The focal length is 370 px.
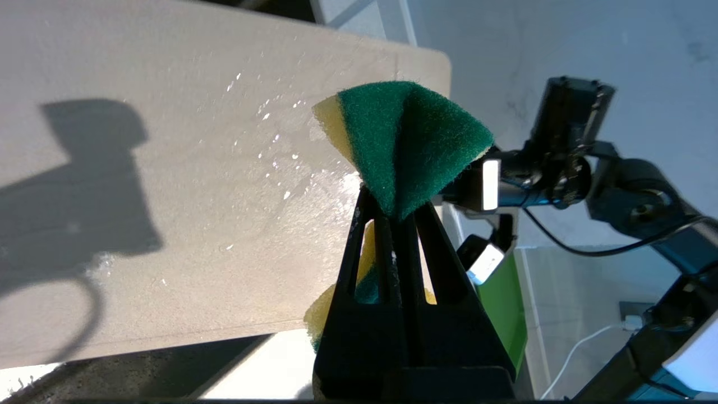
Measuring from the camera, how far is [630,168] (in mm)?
352

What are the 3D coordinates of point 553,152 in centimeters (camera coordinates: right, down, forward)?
(18.7, -5.2, 34.7)

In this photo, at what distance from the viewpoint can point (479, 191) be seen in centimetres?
31.8

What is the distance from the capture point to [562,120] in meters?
0.339

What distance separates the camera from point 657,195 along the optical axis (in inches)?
13.14

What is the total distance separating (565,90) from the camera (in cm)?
33.4

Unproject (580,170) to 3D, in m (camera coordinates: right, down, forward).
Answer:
(0.213, -0.036, 0.349)

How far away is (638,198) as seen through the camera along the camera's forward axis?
1.103 ft

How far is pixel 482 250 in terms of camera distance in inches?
14.30

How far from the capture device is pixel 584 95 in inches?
12.83

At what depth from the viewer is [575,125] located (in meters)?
0.334
